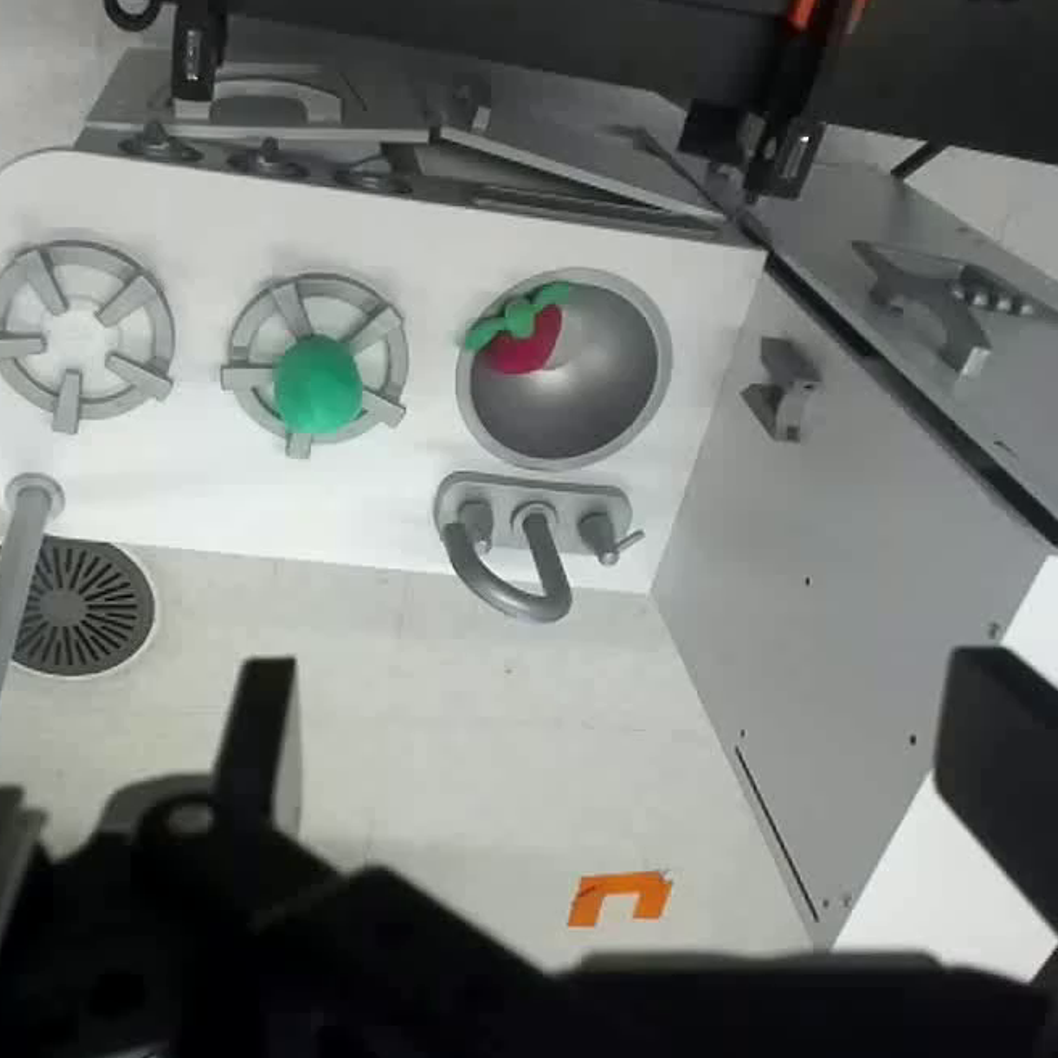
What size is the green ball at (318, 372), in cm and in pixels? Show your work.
True span ≈ 7.0 cm
Edges: (318, 335), (318, 433)
Span in the image = 433 - 335 = 98 px
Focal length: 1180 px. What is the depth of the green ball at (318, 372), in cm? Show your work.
Depth = focal length · true span / span in the image = 1180 · 7.0 / 98 = 84.3 cm
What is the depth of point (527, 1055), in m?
0.076
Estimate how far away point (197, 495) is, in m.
0.939
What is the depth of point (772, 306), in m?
0.832
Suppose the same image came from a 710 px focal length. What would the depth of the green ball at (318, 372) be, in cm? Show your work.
Depth = focal length · true span / span in the image = 710 · 7.0 / 98 = 50.7 cm
